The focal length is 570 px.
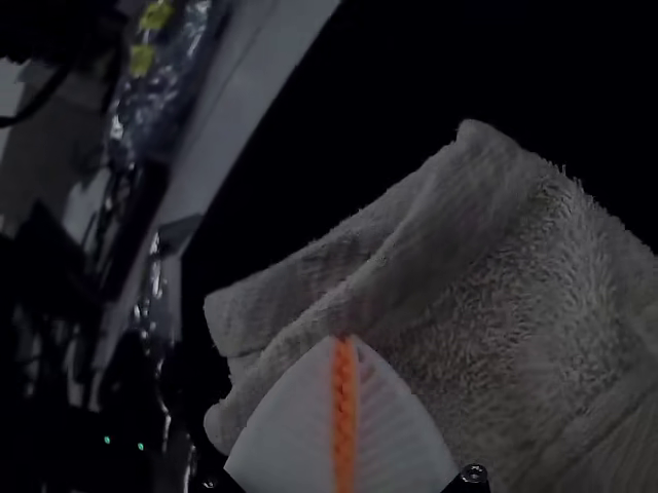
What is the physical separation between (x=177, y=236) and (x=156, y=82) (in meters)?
0.458

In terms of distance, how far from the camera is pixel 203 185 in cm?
58.8

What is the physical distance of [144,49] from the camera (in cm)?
74.3

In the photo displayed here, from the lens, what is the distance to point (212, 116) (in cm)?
66.5

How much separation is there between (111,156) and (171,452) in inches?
22.64

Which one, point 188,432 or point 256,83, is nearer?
point 188,432

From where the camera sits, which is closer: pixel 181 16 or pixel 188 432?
pixel 188 432

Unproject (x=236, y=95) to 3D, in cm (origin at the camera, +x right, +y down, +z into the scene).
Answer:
(-11.2, -18.4, 60.5)

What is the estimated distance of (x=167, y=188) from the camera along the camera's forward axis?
73.8 cm

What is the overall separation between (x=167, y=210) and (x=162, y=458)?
1.517ft

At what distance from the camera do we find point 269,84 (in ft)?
1.700

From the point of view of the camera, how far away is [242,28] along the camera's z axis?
0.725 meters

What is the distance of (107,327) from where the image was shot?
80.3 centimetres

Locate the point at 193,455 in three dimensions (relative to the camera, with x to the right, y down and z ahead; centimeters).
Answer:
(-7.2, 9.9, 26.1)

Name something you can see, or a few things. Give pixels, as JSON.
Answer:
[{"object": "layered towel", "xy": [514, 298]}]

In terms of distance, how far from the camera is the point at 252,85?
1.864 ft

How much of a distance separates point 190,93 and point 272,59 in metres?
0.290

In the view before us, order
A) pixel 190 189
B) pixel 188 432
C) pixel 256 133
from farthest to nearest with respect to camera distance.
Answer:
pixel 190 189 → pixel 256 133 → pixel 188 432
